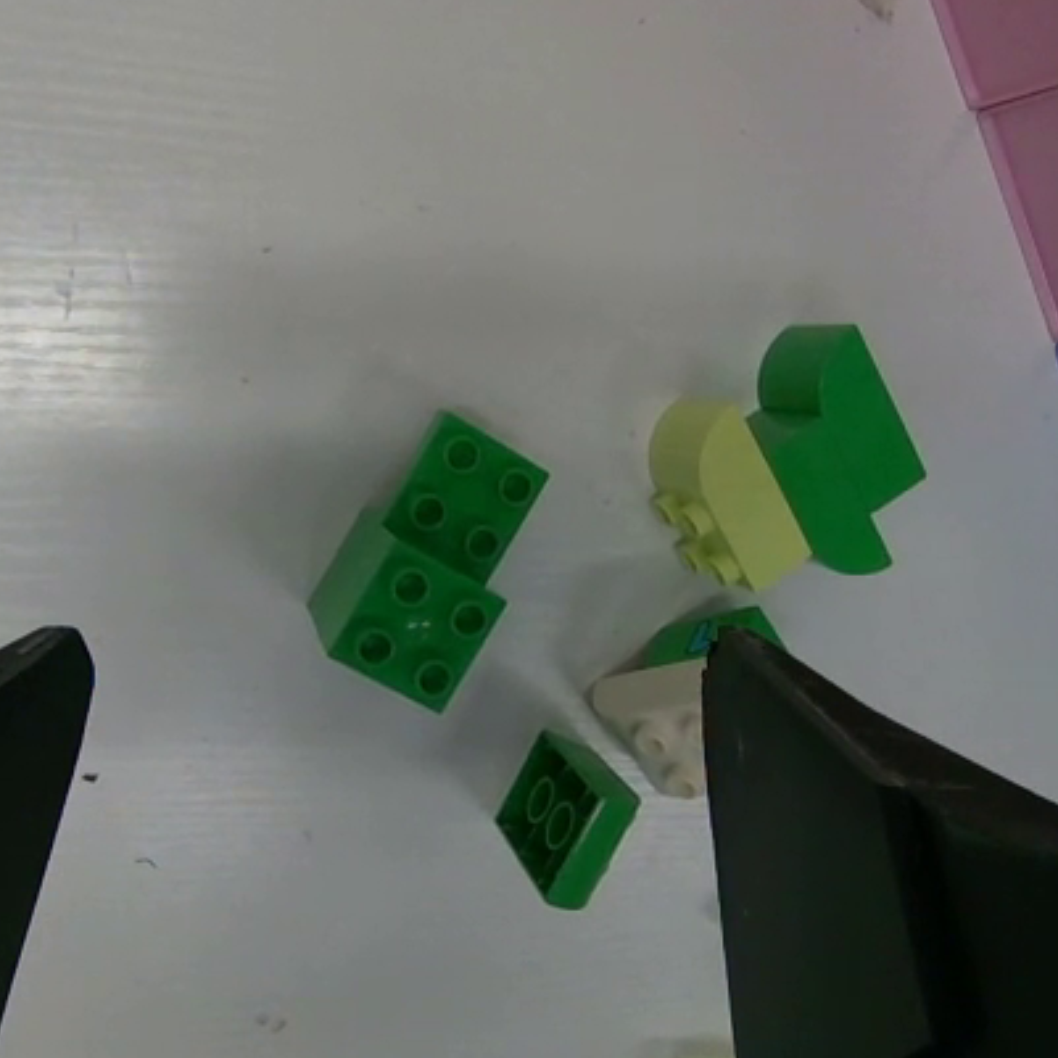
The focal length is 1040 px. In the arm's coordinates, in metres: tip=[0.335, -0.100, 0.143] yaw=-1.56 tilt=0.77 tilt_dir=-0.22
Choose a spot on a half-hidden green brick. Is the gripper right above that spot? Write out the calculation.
Half-hidden green brick: pixel (410, 623)
Where the gripper would land: (277, 537)
Offset right in the picture ~ 0.025 m
Offset up in the picture ~ -0.014 m
Picture right, in the arm's axes = (cos(yaw), sin(yaw)) = (cos(-1.56), sin(-1.56)) = (0.011, -1.000)
Picture up, in the arm's axes = (-sin(yaw), cos(yaw)) = (1.000, 0.011)
Move = offset right * picture right + offset up * picture up = 0.025 * (0.011, -1.000) + (-0.014) * (1.000, 0.011) = (-0.014, -0.025) m
Target = tip + move = (0.335, -0.100) + (-0.014, -0.025) = (0.321, -0.125) m
Distance to move = sqrt((-0.014)**2 + (-0.025)**2) = 0.029 m
Lined up (within 0.02 m)? 0.029 >= 0.02, so no
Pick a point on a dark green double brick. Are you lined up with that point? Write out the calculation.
Dark green double brick: pixel (568, 811)
Where the gripper would land: (277, 537)
Offset right in the picture ~ 0.073 m
Offset up in the picture ~ -0.072 m
Picture right, in the arm's axes = (cos(yaw), sin(yaw)) = (cos(-1.56), sin(-1.56)) = (0.011, -1.000)
Picture up, in the arm's axes = (-sin(yaw), cos(yaw)) = (1.000, 0.011)
Move = offset right * picture right + offset up * picture up = 0.073 * (0.011, -1.000) + (-0.072) * (1.000, 0.011) = (-0.071, -0.074) m
Target = tip + move = (0.335, -0.100) + (-0.071, -0.074) = (0.264, -0.174) m
Distance to move = sqrt((-0.071)**2 + (-0.074)**2) = 0.103 m
Lined up (within 0.02 m)? 0.103 >= 0.02, so no
